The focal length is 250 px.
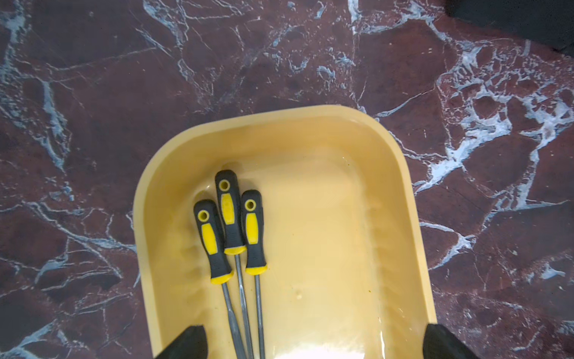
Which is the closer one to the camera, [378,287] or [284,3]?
[378,287]

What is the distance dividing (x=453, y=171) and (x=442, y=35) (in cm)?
11.9

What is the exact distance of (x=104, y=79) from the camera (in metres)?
0.226

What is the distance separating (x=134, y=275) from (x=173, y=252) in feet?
0.203

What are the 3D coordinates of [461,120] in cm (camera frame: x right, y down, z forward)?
(16.3, -5.2, 22.2)

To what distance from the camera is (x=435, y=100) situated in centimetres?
22.4

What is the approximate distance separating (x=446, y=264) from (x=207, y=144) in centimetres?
21.8

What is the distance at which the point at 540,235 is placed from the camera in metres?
0.213

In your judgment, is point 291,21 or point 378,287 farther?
point 291,21

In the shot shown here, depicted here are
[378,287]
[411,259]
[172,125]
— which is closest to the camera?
[411,259]

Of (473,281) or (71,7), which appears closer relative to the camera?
(473,281)

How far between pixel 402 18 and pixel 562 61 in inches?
6.60

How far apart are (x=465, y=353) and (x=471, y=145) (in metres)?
0.208

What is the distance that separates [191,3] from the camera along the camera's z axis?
231 millimetres

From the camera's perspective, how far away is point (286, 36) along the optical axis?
0.229m

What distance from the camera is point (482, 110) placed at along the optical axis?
0.732 feet

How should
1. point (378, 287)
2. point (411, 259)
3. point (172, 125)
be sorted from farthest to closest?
point (172, 125)
point (378, 287)
point (411, 259)

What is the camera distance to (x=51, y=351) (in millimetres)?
209

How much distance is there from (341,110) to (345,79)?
0.084m

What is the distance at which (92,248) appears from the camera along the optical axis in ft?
0.707

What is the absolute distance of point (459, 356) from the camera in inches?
2.66

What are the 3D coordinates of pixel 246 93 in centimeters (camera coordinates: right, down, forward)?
(-3.3, -6.8, 22.5)

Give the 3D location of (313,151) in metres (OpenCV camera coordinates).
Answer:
(0.023, -0.022, 0.211)
